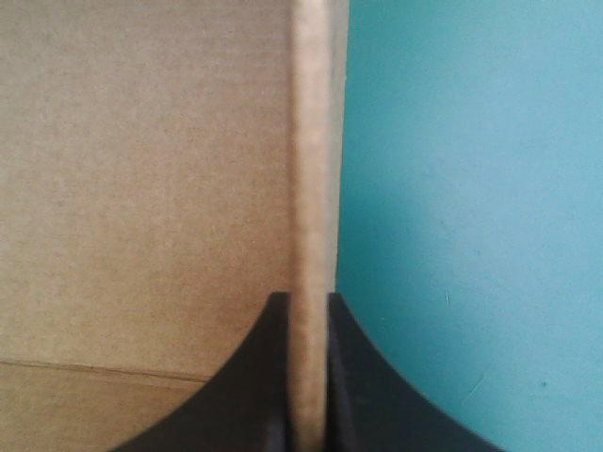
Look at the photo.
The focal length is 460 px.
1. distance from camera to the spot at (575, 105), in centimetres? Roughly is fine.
33 centimetres, roughly.
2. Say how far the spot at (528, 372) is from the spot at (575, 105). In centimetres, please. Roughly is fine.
Roughly 18 centimetres in a straight line.
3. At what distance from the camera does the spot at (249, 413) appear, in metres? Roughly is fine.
The spot at (249, 413) sits about 0.07 metres away.
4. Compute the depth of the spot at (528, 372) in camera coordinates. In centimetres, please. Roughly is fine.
Roughly 30 centimetres from the viewpoint.
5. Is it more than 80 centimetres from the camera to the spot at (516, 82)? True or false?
false
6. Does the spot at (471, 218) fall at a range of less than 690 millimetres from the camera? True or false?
true
